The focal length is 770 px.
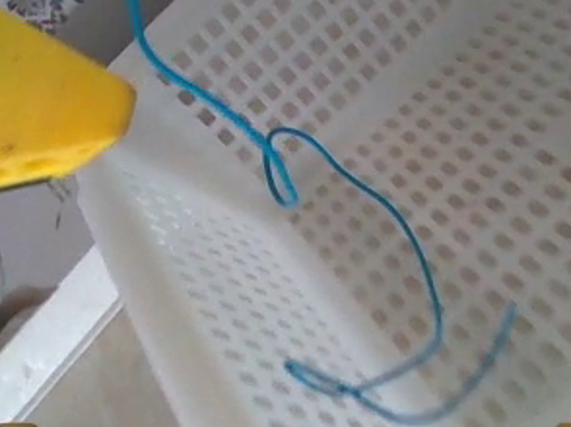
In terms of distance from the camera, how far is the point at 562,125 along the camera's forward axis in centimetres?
32.0

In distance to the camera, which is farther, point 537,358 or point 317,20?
point 317,20

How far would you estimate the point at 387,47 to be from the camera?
377 millimetres

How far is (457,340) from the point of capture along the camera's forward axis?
29.4 centimetres

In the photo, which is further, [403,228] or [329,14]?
[329,14]

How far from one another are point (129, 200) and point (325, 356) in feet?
0.313

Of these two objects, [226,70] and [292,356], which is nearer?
[292,356]

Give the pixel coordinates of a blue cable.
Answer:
(426,268)

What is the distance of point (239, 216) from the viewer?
0.370m

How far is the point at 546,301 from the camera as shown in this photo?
0.283m

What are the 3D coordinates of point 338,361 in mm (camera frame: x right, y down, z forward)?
(20, 55, 289)

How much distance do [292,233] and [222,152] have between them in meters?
0.052

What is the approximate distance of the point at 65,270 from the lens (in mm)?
397

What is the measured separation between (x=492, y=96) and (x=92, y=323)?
0.780 feet

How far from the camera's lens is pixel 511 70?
35.0 centimetres

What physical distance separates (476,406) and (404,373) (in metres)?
0.032

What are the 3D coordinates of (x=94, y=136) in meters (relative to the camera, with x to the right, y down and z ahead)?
(-0.050, -0.020, 0.199)

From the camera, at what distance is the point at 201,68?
0.352 m
